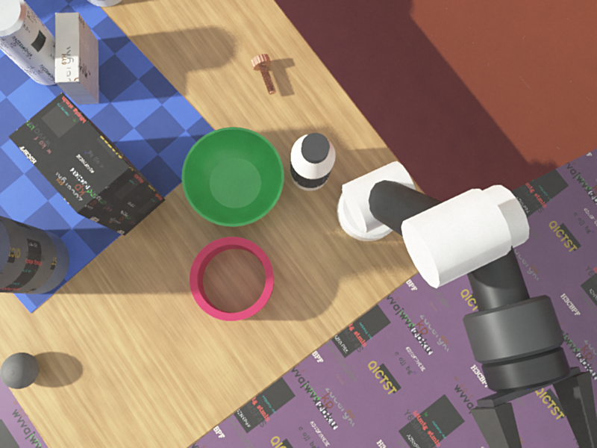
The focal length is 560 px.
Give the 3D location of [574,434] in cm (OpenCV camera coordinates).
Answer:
(23.9, 18.2, 48.8)

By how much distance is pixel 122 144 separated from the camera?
69.2 centimetres

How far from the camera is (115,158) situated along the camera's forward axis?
0.52m

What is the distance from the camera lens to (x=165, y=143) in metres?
0.69

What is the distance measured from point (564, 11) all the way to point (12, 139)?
0.58 m

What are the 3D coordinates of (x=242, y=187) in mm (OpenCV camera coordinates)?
(-68, -45, 685)

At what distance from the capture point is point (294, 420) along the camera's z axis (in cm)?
141.6

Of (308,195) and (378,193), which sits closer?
(378,193)

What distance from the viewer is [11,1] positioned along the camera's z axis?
1.877 ft

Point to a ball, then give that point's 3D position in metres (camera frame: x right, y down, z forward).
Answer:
(19, 370), at (-0.303, 0.159, 0.613)

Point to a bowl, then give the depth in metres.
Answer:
(233, 176), 0.686 metres

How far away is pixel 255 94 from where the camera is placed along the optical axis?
70.8 centimetres

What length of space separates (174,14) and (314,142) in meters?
0.28

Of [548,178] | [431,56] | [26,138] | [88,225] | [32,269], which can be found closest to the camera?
[26,138]

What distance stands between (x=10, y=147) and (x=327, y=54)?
813mm

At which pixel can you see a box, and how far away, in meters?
[86,166], 0.521 meters

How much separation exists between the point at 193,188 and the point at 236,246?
3.45 inches

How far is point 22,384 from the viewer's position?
0.62m

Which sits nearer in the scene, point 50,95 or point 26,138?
point 26,138

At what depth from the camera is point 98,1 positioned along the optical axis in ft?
2.31
